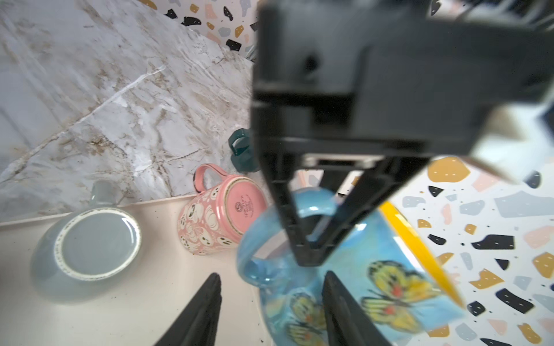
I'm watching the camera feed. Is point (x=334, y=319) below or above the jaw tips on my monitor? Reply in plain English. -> In the picture, point (x=334, y=319) is below the jaw tips.
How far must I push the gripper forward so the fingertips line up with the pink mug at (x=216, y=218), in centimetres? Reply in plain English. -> Only counting the approach direction, the pink mug at (x=216, y=218) is forward of the fingertip plane by 12 centimetres.
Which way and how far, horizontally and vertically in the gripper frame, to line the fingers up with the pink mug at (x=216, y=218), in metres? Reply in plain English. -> The alignment correction needed for the pink mug at (x=216, y=218) in the gripper frame is 0.06 metres left and 0.06 metres down.
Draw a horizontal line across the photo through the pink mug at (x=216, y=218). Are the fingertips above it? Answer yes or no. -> No.
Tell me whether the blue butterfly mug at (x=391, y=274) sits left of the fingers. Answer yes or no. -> no
